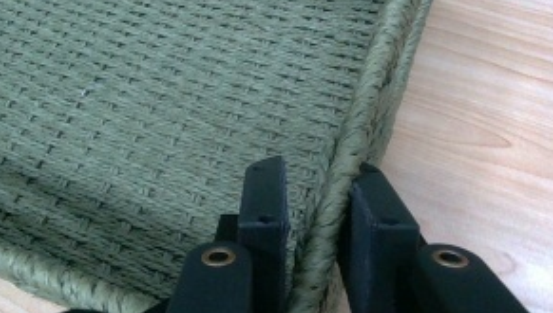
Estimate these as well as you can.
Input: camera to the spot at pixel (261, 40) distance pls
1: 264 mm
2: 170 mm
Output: 1
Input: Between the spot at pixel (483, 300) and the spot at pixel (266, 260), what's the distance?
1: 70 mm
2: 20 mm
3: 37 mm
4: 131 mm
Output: 3
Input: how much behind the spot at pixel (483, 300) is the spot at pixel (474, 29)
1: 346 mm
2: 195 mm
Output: 2
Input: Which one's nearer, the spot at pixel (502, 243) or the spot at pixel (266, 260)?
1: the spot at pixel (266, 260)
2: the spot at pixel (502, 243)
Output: 1
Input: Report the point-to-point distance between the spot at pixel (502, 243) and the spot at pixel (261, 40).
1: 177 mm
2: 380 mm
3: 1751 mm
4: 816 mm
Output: 1
